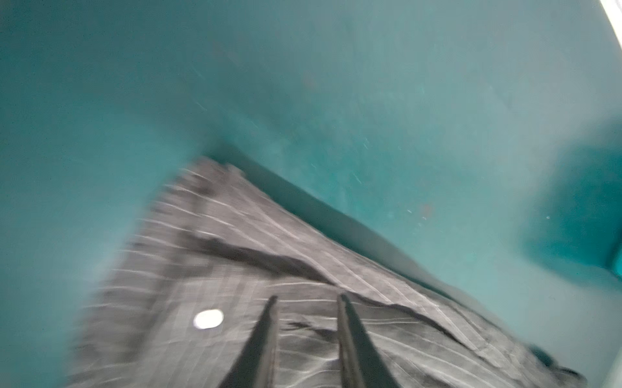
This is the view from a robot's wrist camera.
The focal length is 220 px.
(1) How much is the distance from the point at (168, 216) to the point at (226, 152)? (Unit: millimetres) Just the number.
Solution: 52
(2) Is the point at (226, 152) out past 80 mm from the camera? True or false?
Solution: True.
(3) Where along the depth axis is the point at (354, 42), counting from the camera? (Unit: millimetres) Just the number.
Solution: 161
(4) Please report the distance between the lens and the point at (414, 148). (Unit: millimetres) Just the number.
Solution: 197
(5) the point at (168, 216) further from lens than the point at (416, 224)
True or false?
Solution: False.
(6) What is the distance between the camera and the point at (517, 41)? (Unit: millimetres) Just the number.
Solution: 217
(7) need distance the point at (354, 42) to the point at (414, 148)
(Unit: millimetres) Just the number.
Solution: 98
